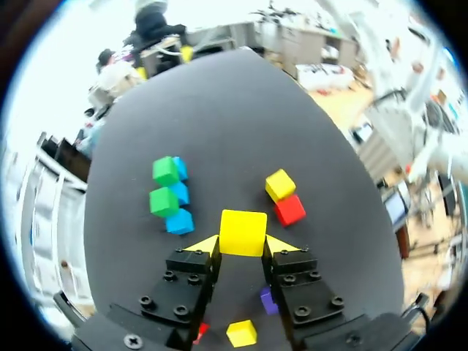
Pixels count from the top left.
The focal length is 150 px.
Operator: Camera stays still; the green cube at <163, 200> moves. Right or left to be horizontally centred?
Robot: Right.
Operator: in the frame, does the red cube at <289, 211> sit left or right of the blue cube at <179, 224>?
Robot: Right.
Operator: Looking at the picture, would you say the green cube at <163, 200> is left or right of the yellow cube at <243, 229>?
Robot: Left.
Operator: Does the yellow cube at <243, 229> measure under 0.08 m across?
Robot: Yes.
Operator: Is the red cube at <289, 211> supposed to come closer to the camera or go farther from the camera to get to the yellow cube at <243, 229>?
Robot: Closer.
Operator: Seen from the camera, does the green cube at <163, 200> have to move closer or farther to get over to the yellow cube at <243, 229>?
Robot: Closer.
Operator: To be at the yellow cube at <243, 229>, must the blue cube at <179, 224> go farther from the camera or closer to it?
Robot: Closer.
